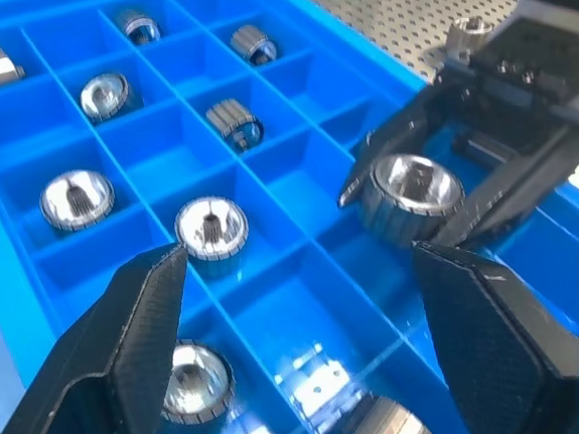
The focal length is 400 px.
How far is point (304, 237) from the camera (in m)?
0.181
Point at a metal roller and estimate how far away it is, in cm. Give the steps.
Location: (410, 193)
Endpoints: (389, 241), (429, 160)
Span in the image = sqrt((429 - 389)^2 + (241 - 160)^2) = 90 px
Actual span: about 3.5 cm
Distance from the camera = focal length * actual span / span in the image = 400 * 3.5 / 90 = 15.6 cm
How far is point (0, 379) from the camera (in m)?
0.166
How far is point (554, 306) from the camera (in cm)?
19.7
